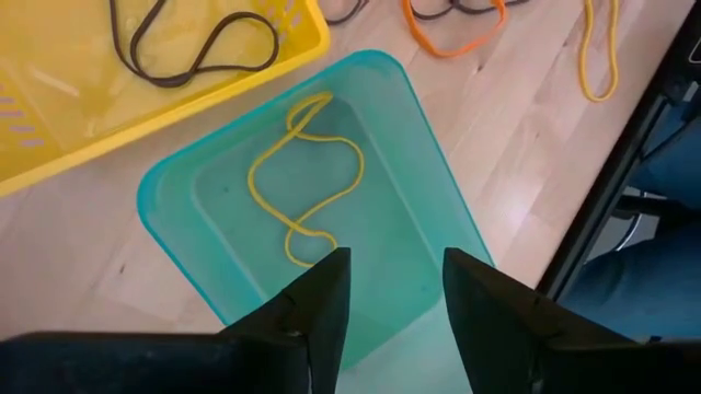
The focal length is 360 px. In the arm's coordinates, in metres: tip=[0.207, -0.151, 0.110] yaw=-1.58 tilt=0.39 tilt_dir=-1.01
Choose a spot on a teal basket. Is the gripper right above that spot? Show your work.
Teal basket: at (402, 218)
Going straight down, the gripper lands at: (306, 206)
Gap right in the picture ≈ 0.065 m
Gap up in the picture ≈ -0.011 m
Picture right, in the arm's axes = (cos(yaw), sin(yaw)) = (cos(-1.58), sin(-1.58)) = (-0.009, -1.000)
Picture up, in the arm's axes = (-sin(yaw), cos(yaw)) = (1.000, -0.009)
Move = gap right × picture right + gap up × picture up = 0.065 × (-0.009, -1.000) + (-0.011) × (1.000, -0.009) = (-0.012, -0.065) m
Goal = tip + move = (0.207, -0.151) + (-0.012, -0.065) = (0.195, -0.216) m
Distance to move = √((-0.012)² + (-0.065)²) = 0.066 m
Lined up (within 0.02 m)? 0.066 ≥ 0.02, so no
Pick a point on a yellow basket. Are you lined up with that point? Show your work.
Yellow basket: at (79, 107)
Going straight down, the gripper lands at: (306, 206)
Gap right in the picture ≈ -0.117 m
Gap up in the picture ≈ 0.058 m
Picture right, in the arm's axes = (cos(yaw), sin(yaw)) = (cos(-1.58), sin(-1.58)) = (-0.009, -1.000)
Picture up, in the arm's axes = (-sin(yaw), cos(yaw)) = (1.000, -0.009)
Move = gap right × picture right + gap up × picture up = -0.117 × (-0.009, -1.000) + 0.058 × (1.000, -0.009) = (0.059, 0.116) m
Goal = tip + move = (0.207, -0.151) + (0.059, 0.116) = (0.266, -0.035) m
Distance to move = √(0.059² + 0.116²) = 0.130 m
Lined up (within 0.02 m)? 0.130 ≥ 0.02, so no
